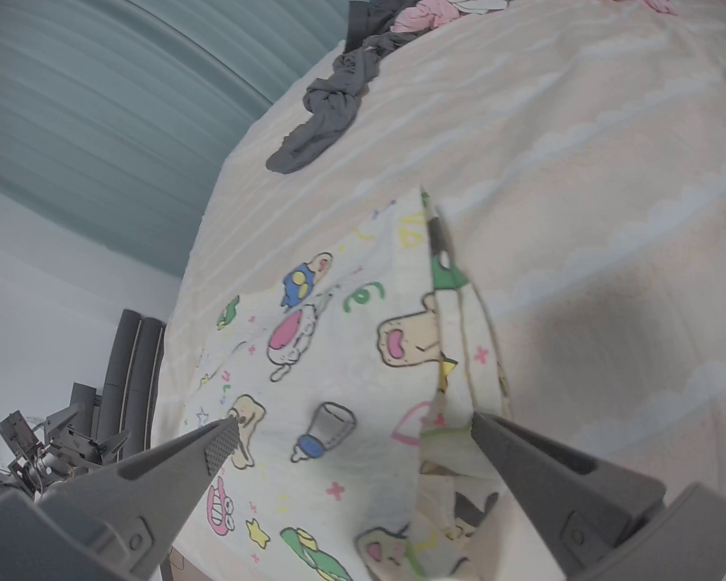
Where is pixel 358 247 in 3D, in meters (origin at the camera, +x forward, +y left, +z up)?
(0.157, 0.003, 0.028)

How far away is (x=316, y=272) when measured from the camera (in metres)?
0.186

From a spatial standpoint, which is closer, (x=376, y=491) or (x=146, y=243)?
(x=376, y=491)

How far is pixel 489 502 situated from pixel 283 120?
2.583 ft

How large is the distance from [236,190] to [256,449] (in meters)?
0.636

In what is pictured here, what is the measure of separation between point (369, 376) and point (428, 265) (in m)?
0.058

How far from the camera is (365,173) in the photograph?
9.34 inches

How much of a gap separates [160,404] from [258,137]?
0.810 metres

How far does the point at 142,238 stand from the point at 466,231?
2.248 m

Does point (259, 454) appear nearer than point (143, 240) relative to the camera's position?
Yes

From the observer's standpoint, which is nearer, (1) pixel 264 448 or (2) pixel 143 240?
(1) pixel 264 448

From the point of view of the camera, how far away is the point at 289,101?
66.7cm

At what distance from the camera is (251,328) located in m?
0.208

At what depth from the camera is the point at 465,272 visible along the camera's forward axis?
13.7cm

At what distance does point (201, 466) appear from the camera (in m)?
0.057

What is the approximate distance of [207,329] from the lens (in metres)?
0.347

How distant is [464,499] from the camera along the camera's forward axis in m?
0.075

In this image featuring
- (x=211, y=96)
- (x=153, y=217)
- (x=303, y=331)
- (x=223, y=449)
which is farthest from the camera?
(x=153, y=217)

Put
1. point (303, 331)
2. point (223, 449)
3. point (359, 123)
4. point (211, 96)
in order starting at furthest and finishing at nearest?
point (211, 96)
point (359, 123)
point (303, 331)
point (223, 449)

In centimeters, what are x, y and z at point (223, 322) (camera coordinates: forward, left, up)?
(24.3, 15.2, -3.4)

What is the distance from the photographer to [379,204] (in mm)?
206

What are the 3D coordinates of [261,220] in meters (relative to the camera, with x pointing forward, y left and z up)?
(0.366, 0.161, 0.113)

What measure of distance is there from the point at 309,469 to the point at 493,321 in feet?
0.371
